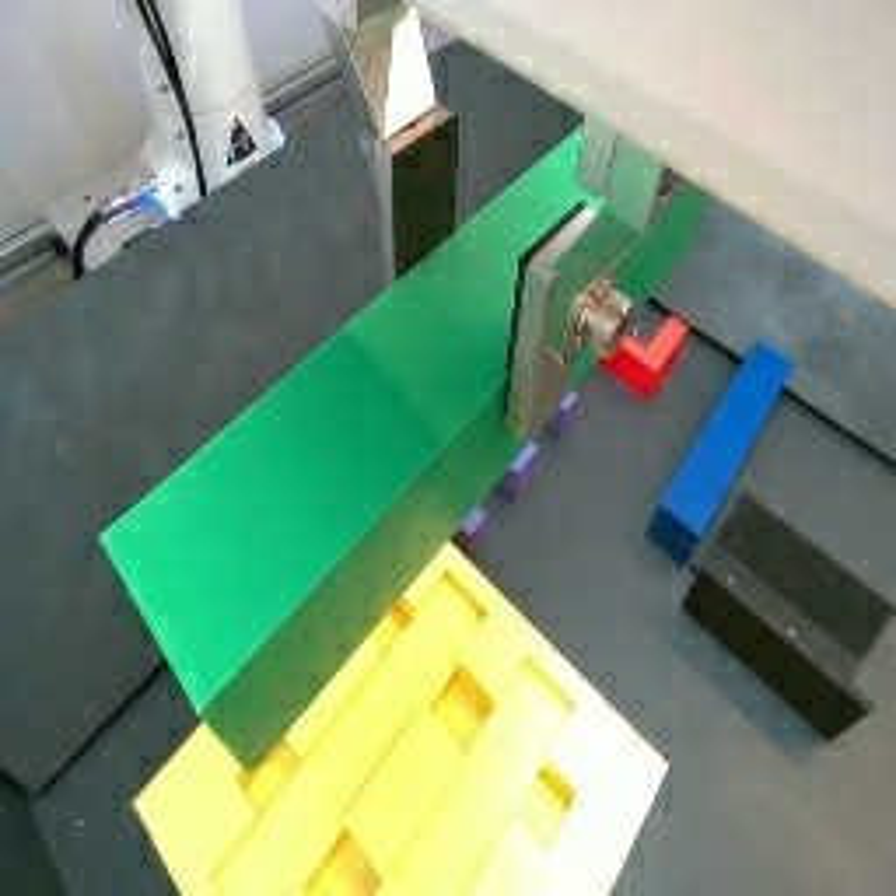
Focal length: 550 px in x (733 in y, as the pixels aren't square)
Rotate this image 180 degrees: would the fixture then appear lower than the blue bar? No
To look directly at the blue bar, should a person facing the camera head-on turn left or right? Left
Would a gripper entering from the left border of the photo reach the fixture sooner than one entering from the right border? No
To retreat from the fixture, should a gripper at the image's centre head left or right in the picture? Left
Suppose the blue bar moved straight down the image without any sideways drift. Would it end up in the right half of the frame? Yes
Printing this photo line by line beginning at the top, would the blue bar start printing later than the fixture? No
